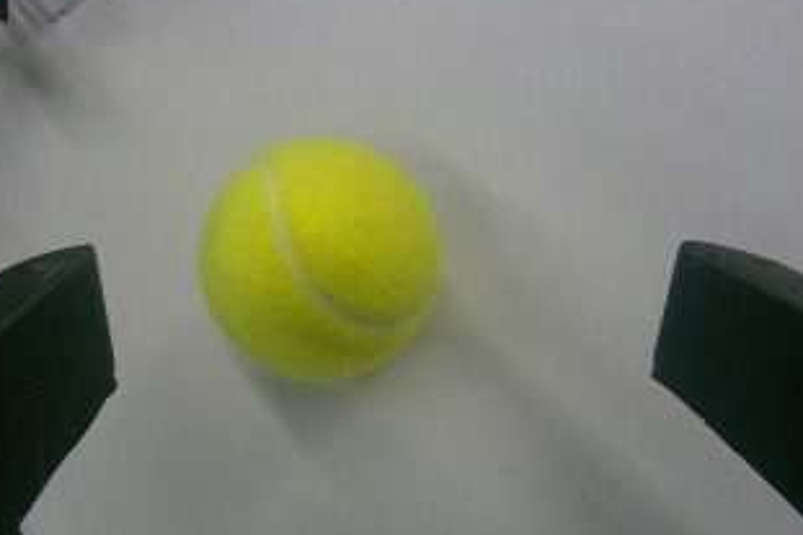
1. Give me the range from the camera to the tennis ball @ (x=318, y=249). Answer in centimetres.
12.8
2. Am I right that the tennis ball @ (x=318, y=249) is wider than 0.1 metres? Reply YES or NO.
NO
